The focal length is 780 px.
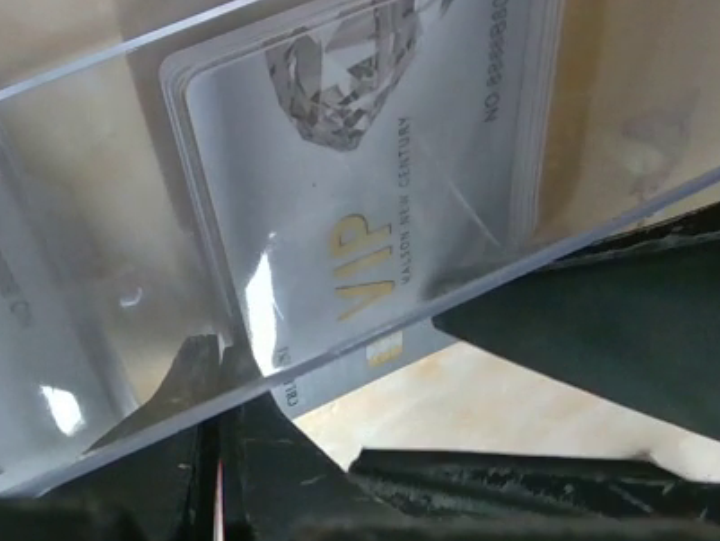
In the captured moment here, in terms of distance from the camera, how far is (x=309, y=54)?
10.9 cm

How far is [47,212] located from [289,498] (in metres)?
0.063

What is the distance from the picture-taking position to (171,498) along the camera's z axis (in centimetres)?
7.4

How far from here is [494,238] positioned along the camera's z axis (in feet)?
0.492

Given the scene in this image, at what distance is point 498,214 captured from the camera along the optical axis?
146mm

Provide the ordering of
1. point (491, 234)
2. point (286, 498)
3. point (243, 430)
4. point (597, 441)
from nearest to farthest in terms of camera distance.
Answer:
1. point (286, 498)
2. point (243, 430)
3. point (491, 234)
4. point (597, 441)

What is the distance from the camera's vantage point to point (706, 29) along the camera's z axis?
0.143m

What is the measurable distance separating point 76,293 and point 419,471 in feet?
0.201

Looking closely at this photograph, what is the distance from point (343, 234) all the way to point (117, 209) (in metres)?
0.038

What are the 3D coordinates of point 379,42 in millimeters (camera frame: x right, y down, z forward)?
(2, -33, 113)

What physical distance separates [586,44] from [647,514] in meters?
0.072

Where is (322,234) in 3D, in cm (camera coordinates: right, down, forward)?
(-0.7, -0.6, 13.2)

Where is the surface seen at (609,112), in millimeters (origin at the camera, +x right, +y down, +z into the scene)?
(42, -27, 144)

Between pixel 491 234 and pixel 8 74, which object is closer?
pixel 8 74

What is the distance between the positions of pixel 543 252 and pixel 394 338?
0.034m

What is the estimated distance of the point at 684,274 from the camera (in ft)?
0.429

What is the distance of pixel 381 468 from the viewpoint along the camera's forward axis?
4.96 inches

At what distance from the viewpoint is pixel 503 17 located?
119mm

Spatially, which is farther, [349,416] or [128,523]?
[349,416]

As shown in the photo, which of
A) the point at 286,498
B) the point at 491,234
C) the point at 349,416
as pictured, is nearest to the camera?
the point at 286,498

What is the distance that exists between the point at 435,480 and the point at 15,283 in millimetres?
68

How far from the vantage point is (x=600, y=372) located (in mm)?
155
